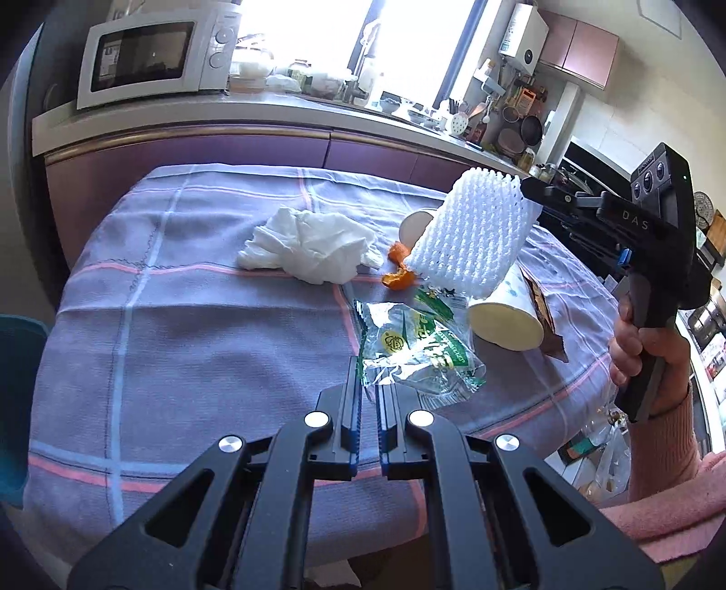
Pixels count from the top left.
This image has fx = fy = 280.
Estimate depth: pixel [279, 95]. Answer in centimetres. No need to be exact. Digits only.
71
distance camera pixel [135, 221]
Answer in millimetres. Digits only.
199
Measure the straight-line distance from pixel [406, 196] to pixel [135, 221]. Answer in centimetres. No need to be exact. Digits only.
40
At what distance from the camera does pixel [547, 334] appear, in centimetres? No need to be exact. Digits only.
22
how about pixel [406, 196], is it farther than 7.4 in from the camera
yes
